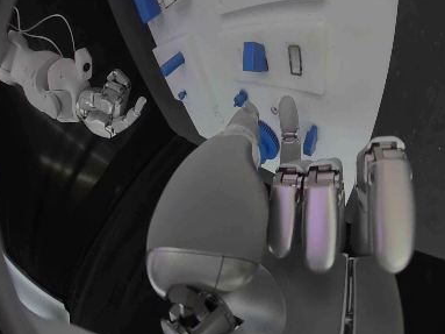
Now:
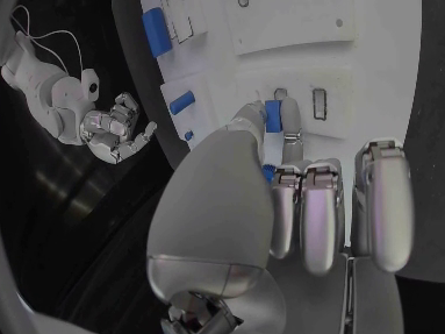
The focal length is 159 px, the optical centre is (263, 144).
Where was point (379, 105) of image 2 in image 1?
[355, 63]
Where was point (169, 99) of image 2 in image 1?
[161, 61]
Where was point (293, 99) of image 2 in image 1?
[271, 56]
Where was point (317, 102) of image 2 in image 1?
[293, 59]
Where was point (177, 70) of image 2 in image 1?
[166, 33]
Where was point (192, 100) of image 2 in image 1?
[182, 61]
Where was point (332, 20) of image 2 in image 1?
out of view
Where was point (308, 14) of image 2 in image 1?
out of view
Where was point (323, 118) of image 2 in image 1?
[299, 73]
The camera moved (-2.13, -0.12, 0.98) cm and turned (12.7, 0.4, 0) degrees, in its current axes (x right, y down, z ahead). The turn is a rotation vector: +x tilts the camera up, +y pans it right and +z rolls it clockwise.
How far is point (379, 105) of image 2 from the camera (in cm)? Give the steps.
Same point in image 1: (355, 63)
Lens distortion: too large to triangulate
Depth ≈ 10.5 cm
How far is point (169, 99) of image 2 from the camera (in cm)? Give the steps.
Same point in image 1: (161, 61)
Lens distortion: too large to triangulate
Depth ≈ 27.2 cm
